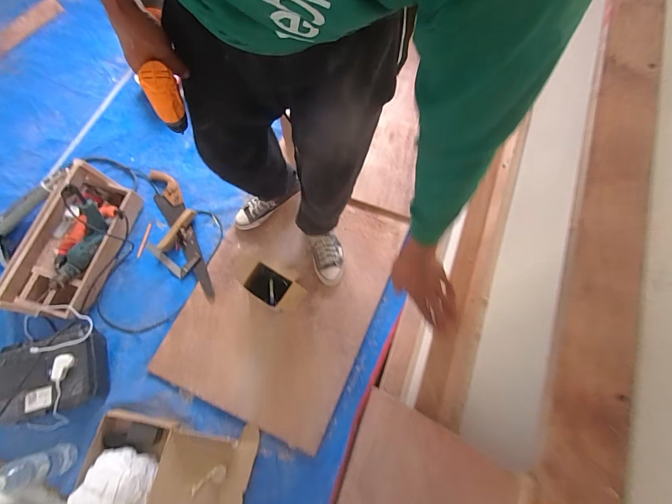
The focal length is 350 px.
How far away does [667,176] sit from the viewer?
337mm

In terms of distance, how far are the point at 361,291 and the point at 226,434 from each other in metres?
0.615

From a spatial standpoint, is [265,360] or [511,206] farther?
[265,360]

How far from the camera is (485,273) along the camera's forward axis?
69.6cm

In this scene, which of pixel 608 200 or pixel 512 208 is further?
pixel 512 208

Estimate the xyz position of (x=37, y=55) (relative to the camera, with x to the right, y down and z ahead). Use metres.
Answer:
(-1.297, -0.854, 1.475)

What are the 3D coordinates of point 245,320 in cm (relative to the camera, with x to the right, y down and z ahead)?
(-30.7, 23.2, 119.9)

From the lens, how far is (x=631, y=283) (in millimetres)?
324

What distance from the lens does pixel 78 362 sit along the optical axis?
3.423 feet

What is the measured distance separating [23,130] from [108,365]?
1.022 metres

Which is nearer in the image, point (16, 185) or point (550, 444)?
point (550, 444)

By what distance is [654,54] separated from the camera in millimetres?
405

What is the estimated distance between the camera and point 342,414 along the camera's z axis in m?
1.140

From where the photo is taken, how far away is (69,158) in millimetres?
1322

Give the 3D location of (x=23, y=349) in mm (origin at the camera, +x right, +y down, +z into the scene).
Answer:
(-925, 287, 1048)

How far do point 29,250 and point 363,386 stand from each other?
1.121 m

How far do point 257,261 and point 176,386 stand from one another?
47.2 cm

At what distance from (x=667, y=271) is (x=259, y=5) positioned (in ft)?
1.431

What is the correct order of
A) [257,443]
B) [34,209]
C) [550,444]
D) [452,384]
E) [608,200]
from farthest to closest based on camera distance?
1. [34,209]
2. [257,443]
3. [452,384]
4. [608,200]
5. [550,444]

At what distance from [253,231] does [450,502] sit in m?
1.071

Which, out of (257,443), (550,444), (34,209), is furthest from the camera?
(34,209)

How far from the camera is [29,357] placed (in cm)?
103.7

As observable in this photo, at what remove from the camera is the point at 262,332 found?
46.89 inches
